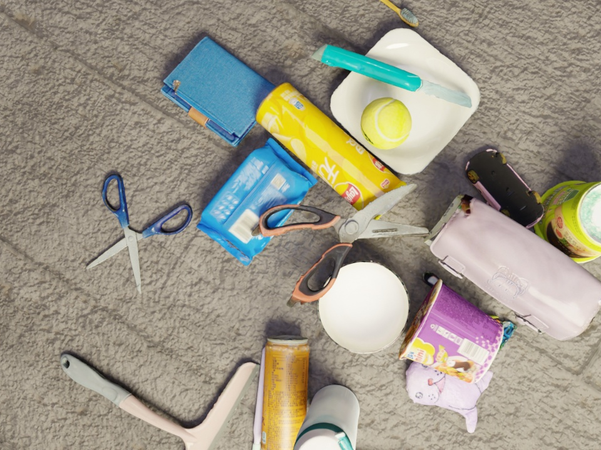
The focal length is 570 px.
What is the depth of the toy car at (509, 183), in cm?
76.1
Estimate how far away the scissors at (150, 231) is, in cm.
79.8
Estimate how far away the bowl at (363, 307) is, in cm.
74.8
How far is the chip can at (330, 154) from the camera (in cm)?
76.3
